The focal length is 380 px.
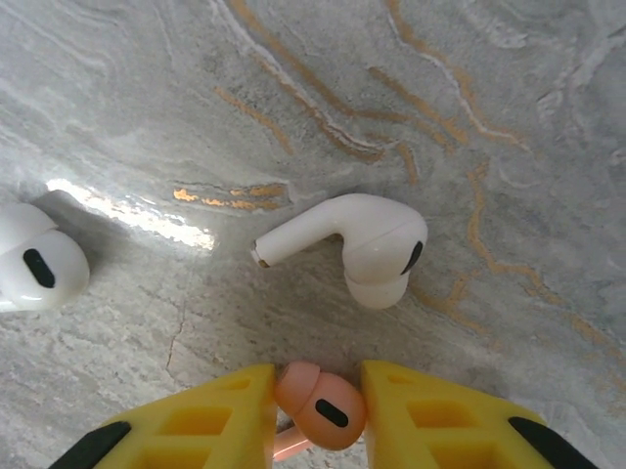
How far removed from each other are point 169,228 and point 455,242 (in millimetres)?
60

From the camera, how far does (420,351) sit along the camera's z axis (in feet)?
0.294

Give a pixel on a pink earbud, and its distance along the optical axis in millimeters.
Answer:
(320,405), 82 millimeters

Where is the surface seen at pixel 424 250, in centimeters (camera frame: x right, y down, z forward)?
(2.3, 0.3, 8.0)

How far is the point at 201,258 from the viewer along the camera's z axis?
8.3 centimetres

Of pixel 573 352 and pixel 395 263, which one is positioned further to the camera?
pixel 573 352

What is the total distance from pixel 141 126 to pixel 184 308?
1.60 inches

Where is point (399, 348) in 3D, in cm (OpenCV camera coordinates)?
(2.0, 2.7, 8.9)

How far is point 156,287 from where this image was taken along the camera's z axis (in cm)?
8.6

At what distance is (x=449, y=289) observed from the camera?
83mm

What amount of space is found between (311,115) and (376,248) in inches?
1.08

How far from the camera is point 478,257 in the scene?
0.080 meters

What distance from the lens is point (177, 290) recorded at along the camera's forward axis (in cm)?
8.6

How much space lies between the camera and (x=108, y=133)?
0.242ft

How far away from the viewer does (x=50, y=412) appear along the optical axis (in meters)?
0.102

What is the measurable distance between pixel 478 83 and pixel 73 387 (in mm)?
117

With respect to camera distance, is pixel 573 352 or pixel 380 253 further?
pixel 573 352
